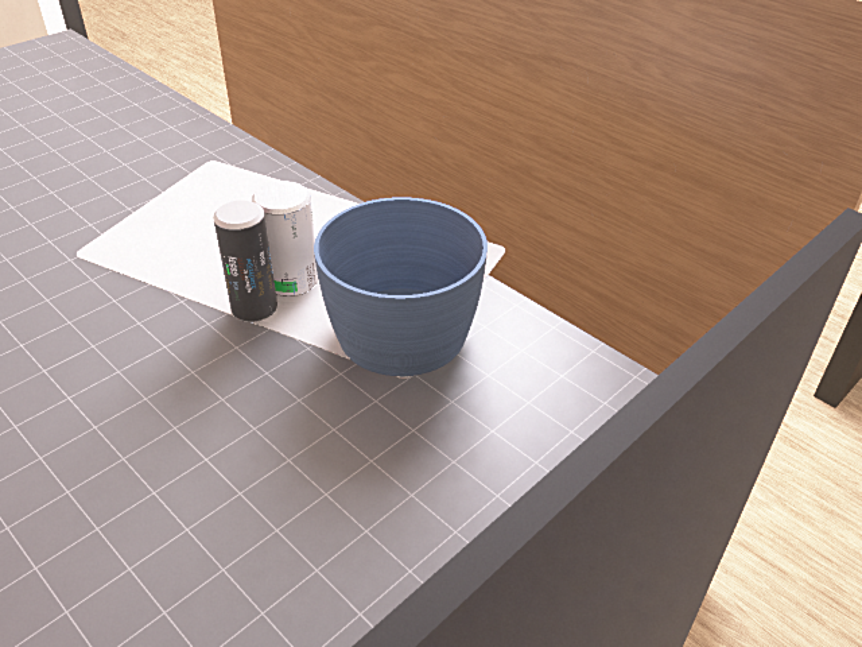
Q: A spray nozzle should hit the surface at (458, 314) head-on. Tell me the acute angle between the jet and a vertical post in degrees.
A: 84 degrees
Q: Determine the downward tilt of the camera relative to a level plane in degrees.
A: 41 degrees
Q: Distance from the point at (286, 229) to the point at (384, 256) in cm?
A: 11.8 cm
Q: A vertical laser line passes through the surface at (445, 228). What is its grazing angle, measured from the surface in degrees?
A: 4 degrees
